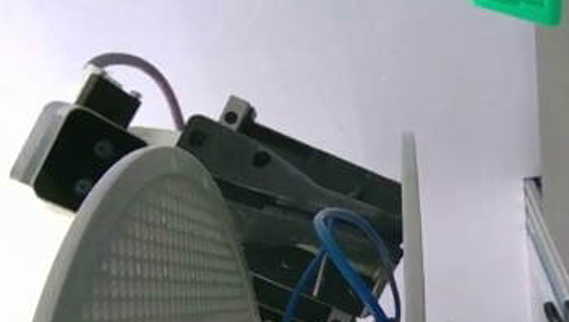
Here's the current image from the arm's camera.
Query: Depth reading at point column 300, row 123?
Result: 32.7 inches
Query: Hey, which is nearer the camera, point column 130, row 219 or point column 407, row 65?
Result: point column 130, row 219
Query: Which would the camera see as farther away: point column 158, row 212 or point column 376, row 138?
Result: point column 376, row 138
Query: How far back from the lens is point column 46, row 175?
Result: 12.1 inches
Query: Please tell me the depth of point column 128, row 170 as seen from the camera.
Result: 6.6 inches
